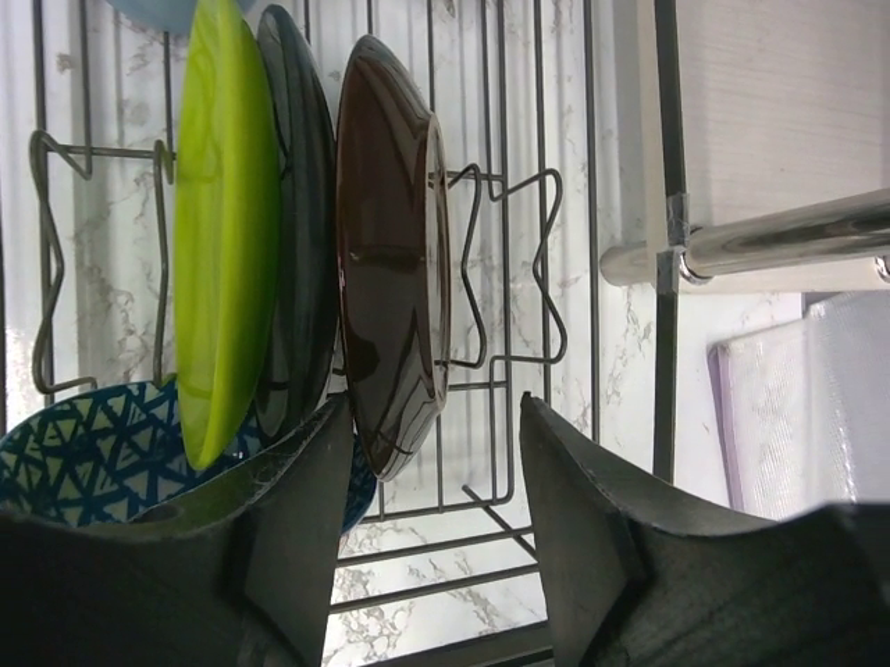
<question>Along the gripper's pointing direction, how far is the fingertip plane from the lime green plate at [227, 152]?</question>
<answer>Around 1.5 in forward.</answer>
<question>left shift needed to align gripper with the brown plate at [394, 256]? Reply YES or NO.</question>
<answer>YES</answer>
<question>What's the left-right separation from the fingertips to the lime green plate at [227, 152]?</question>
<answer>From here, 2.0 in to the left.</answer>
<question>Along the line the hand is pointing, how far ahead of the fingertips does the blue patterned bowl at [98, 457] lie?</question>
<answer>Something like 0.6 in.</answer>
<question>How far does the arm still need to advance before the fingertips are even with the brown plate at [394, 256]?</question>
<answer>Approximately 1.0 in.</answer>
